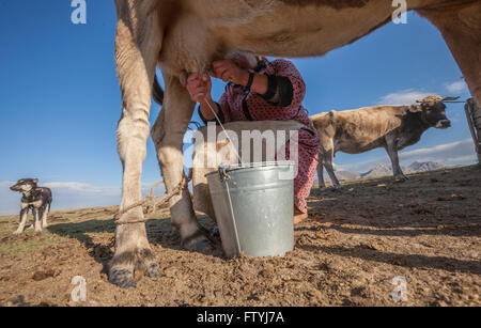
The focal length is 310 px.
<question>What is the depth value of the woman, in m? Round it.</question>
<answer>1.34 m</answer>
<question>Nearer to camera: the surface at (x=298, y=35), or the cow near (x=376, y=131)?</question>
<answer>the surface at (x=298, y=35)</answer>
<question>depth from camera for the metal bucket near (x=254, y=207)
[m] Round it.</question>
<answer>0.90 m</answer>
<question>What distance is there between the surface at (x=478, y=43) and the metal bucket near (x=254, y=207), in m? Round it.</question>
<answer>0.83 m</answer>
